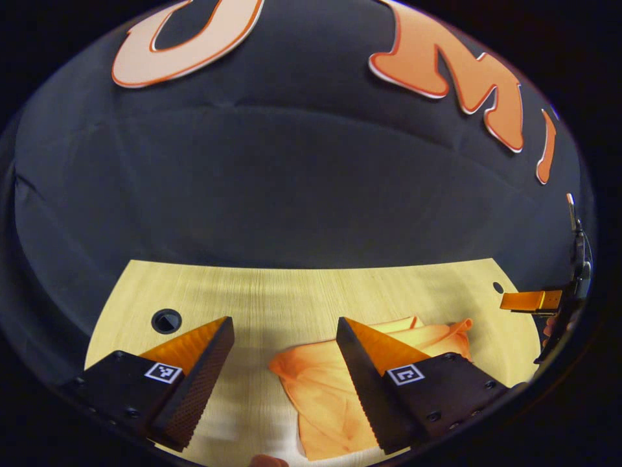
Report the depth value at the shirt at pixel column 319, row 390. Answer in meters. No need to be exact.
About 0.20 meters.
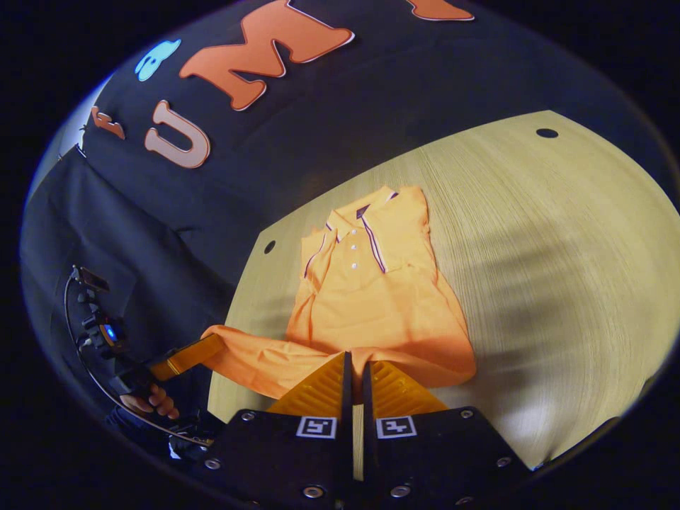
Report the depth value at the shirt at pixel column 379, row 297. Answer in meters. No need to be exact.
About 0.29 meters.
